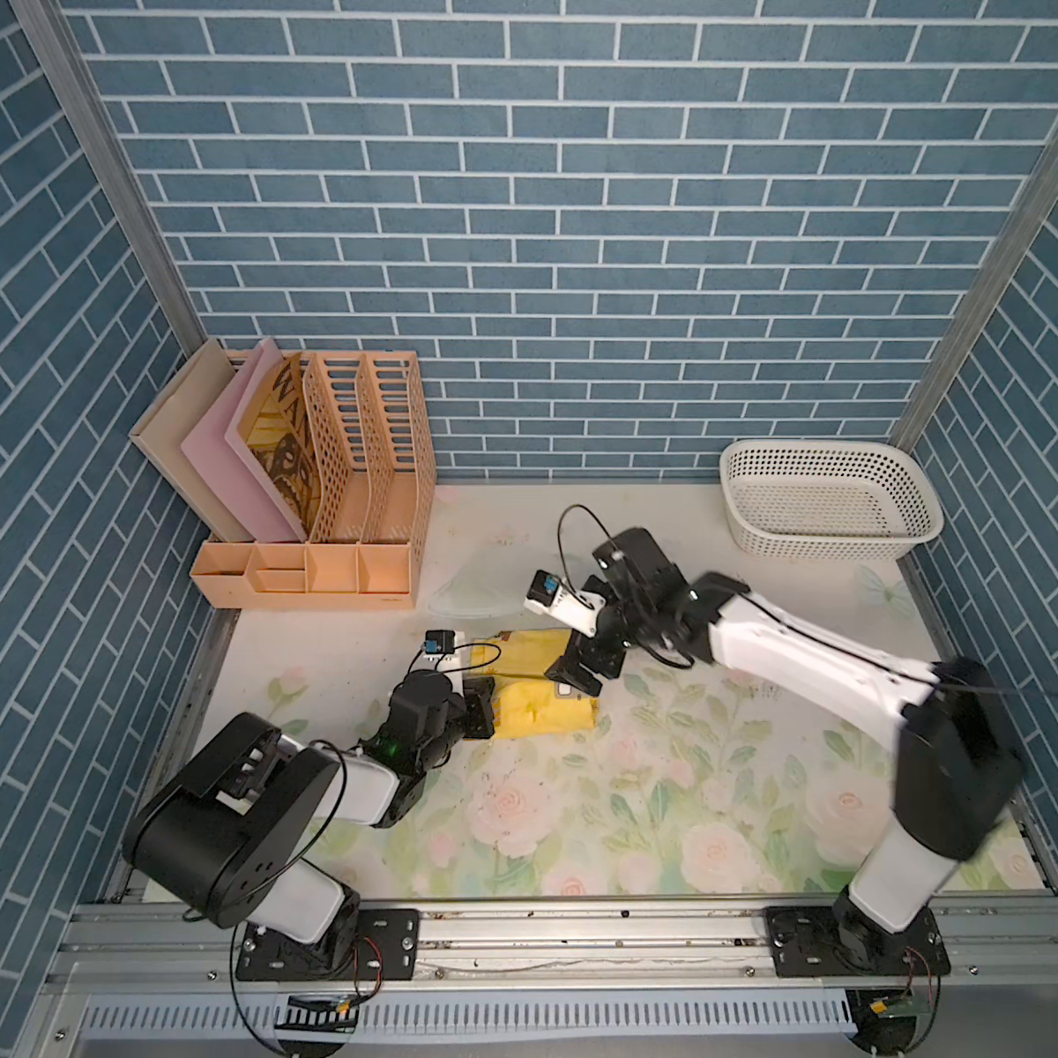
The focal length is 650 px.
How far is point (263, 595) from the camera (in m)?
1.028
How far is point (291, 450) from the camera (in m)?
1.028
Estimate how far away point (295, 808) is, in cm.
46.8
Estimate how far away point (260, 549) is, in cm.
101.8
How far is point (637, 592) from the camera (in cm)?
68.4
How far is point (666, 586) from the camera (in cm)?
67.3
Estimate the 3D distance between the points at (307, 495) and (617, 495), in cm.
54.6
